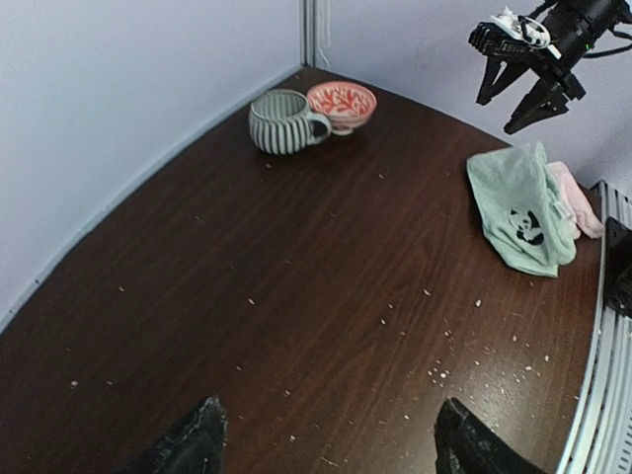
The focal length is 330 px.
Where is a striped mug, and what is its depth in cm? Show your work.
Pixel: (290, 120)
Opposite edges: (250, 134), (310, 110)
Size in the image = sqrt((310 - 250)^2 + (134 - 110)^2) = 65 px
True size: about 9.6 cm
Depth = focal length * true size / size in the image = 330 * 9.6 / 65 = 48.7 cm
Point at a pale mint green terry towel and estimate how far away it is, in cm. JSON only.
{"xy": [514, 187], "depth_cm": 41.1}
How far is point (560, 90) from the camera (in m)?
0.245
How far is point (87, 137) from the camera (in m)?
0.383
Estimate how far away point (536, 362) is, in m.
0.329
